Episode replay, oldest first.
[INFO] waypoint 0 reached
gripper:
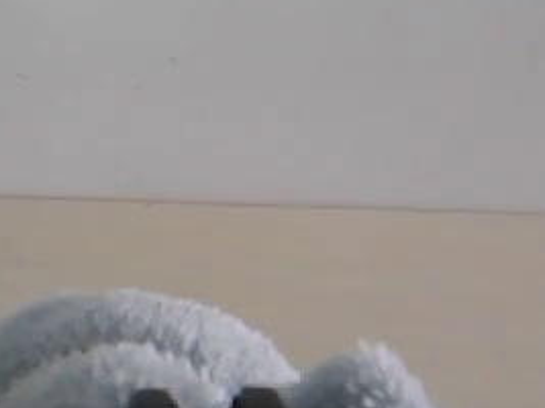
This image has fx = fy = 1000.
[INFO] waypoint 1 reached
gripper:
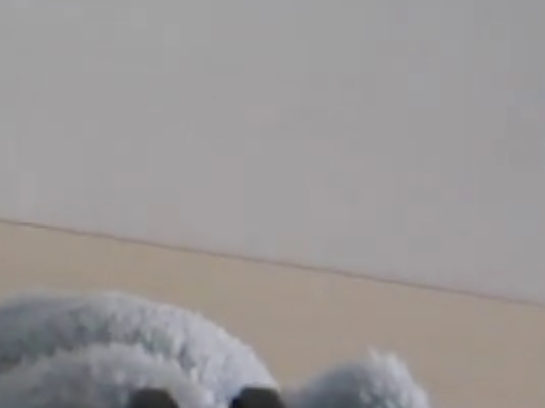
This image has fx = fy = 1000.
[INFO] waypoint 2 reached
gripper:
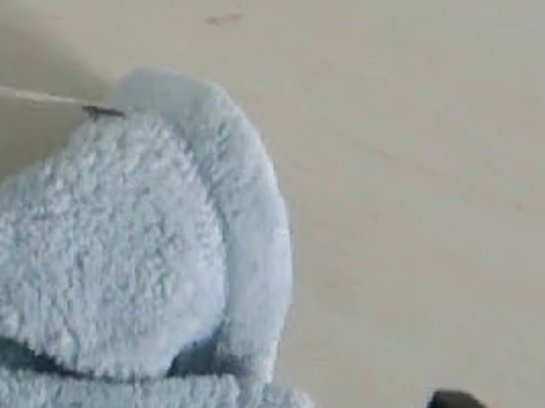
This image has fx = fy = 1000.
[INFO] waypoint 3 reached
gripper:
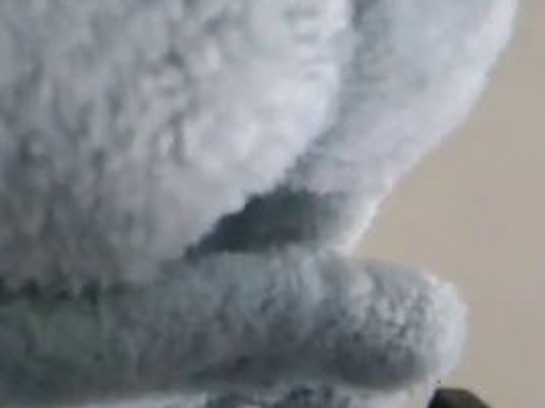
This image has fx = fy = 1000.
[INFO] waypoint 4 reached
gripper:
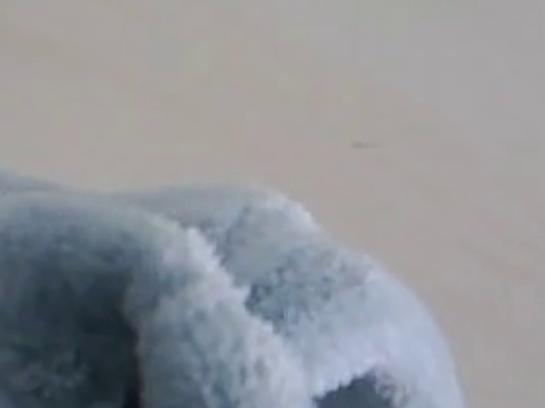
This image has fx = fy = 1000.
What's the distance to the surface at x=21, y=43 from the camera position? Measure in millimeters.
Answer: 367mm
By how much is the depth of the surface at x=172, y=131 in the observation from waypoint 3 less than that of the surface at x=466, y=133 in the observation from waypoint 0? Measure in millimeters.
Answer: 616mm
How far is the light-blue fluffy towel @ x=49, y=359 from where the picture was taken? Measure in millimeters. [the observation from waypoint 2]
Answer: 229mm
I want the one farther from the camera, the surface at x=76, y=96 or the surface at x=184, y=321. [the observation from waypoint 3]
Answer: the surface at x=184, y=321
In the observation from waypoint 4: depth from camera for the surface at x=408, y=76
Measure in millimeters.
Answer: 377mm
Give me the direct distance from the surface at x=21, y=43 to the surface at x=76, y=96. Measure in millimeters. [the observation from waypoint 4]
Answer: 30mm
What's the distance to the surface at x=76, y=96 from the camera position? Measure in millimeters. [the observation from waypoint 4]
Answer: 361mm
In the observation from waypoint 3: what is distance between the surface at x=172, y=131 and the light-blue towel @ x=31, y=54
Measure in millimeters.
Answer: 14mm
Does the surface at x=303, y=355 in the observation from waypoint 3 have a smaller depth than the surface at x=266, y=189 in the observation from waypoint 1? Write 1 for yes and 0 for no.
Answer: 1
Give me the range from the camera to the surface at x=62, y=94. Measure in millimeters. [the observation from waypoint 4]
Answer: 361mm
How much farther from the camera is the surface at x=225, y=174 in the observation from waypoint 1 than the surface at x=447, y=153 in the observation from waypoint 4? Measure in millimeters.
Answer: 309mm
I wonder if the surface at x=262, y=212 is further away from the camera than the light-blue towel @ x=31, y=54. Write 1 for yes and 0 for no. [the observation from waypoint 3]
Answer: 1
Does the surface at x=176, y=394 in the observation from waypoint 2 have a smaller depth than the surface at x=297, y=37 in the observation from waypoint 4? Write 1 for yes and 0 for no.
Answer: 1
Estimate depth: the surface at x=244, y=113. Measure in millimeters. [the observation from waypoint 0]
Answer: 678mm
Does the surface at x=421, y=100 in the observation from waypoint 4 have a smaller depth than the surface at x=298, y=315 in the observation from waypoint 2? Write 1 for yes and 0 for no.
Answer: 0
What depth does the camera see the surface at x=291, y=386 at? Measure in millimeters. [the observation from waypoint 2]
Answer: 269mm
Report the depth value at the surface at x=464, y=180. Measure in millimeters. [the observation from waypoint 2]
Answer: 283mm
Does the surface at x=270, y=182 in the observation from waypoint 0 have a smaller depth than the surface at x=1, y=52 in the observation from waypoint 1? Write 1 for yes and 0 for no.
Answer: 0
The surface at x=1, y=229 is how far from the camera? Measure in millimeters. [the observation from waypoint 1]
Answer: 687mm
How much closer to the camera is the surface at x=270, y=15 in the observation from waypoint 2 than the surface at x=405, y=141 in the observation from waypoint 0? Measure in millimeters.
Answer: 420mm
